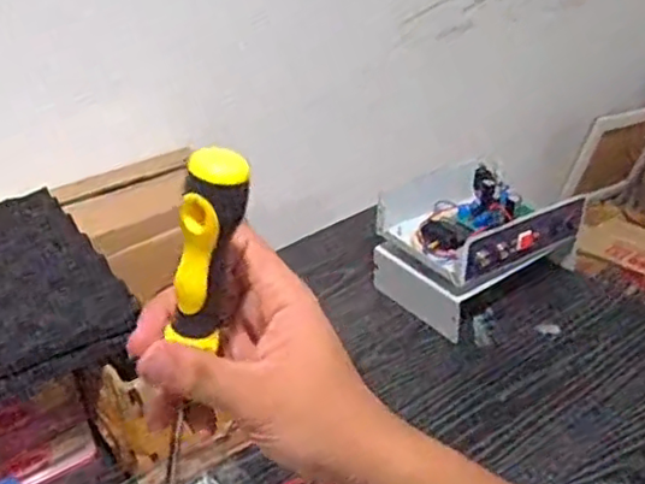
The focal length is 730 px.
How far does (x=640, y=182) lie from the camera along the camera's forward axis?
187.4cm

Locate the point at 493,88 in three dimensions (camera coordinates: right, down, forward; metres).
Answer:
(0.507, -0.454, 2.151)

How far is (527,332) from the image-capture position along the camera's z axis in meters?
0.81

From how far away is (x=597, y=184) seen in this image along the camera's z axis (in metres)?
1.93

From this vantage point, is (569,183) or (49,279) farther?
(569,183)

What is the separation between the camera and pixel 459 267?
0.77 metres

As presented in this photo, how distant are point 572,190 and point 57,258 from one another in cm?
163.0

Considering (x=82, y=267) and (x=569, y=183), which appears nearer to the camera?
(x=82, y=267)

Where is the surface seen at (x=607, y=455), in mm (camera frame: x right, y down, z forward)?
(262, 197, 682)

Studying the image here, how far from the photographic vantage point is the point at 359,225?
881mm

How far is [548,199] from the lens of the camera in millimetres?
2258

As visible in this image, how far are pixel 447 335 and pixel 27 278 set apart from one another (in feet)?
1.45

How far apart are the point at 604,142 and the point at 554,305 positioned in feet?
3.85

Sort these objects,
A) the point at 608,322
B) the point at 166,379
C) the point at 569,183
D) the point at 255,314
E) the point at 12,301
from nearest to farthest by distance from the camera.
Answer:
the point at 166,379 < the point at 255,314 < the point at 12,301 < the point at 608,322 < the point at 569,183

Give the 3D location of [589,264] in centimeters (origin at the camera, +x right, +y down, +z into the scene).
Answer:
(56.2, 4.7, 154.9)

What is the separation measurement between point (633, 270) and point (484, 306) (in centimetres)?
79.4

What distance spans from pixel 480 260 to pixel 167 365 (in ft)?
1.69

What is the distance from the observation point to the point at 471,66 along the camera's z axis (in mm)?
2125

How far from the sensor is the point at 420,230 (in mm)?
838

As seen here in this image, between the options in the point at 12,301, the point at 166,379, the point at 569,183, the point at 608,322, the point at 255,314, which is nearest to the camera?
the point at 166,379

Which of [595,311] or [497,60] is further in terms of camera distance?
[497,60]

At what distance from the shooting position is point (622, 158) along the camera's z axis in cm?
186.5

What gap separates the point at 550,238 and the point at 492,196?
3.41 inches
